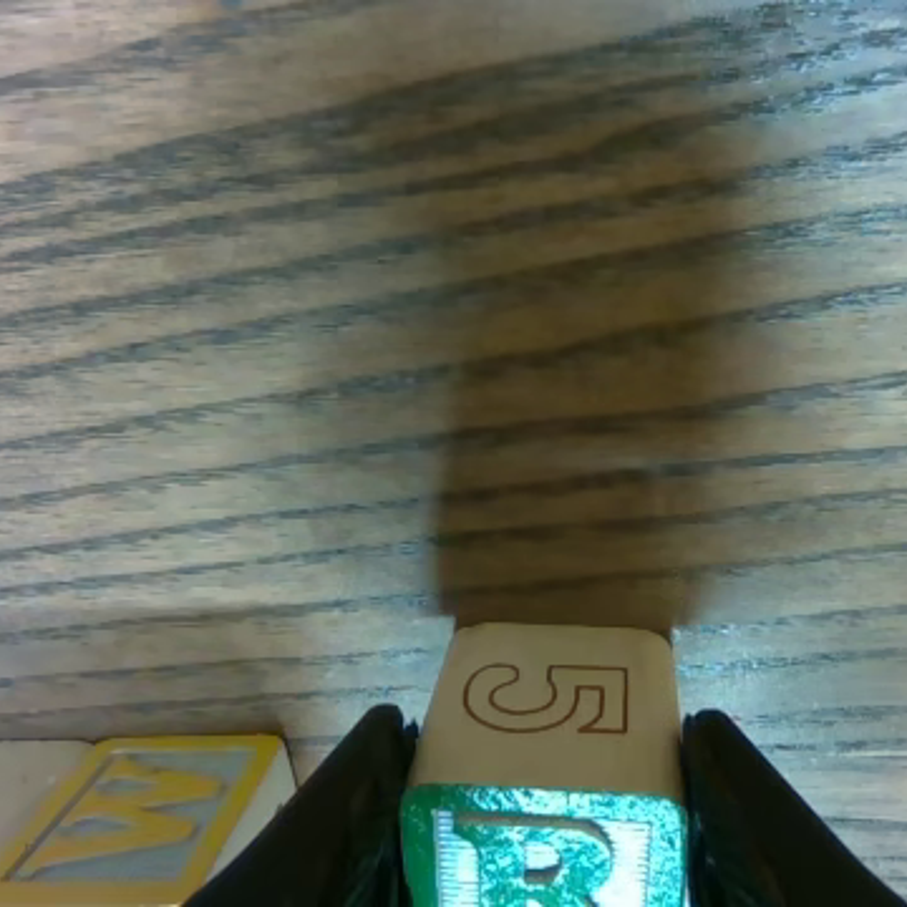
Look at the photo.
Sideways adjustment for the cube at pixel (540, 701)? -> About 4 mm to the left, I think.
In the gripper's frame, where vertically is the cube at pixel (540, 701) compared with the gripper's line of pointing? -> Nudge it 4 mm up.
